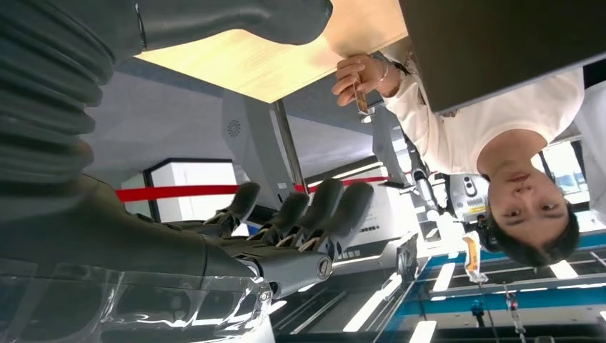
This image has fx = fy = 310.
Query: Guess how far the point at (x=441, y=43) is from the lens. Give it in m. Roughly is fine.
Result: Close to 0.25m.
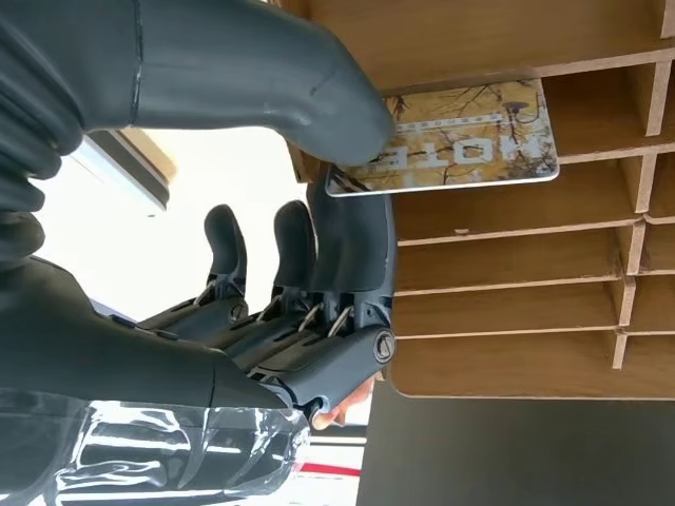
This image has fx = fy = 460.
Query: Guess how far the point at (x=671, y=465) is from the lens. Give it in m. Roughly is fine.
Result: Close to 0.23m.
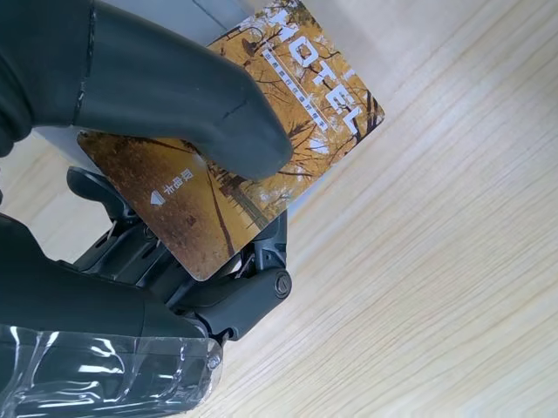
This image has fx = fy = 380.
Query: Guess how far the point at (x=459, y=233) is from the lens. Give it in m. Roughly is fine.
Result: Close to 0.20m.
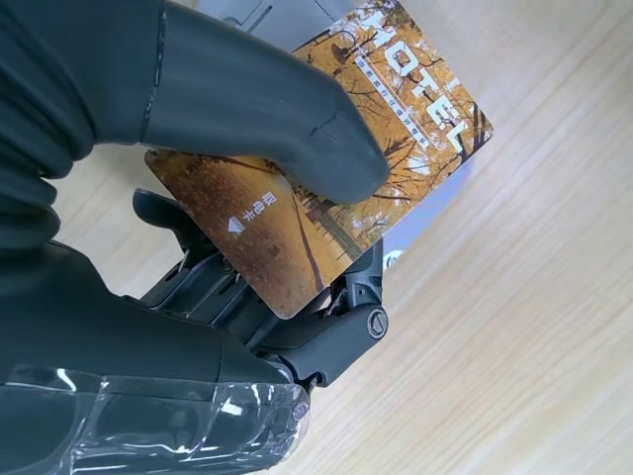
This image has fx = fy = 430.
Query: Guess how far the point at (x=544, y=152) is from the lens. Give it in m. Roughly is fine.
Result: Close to 0.22m.
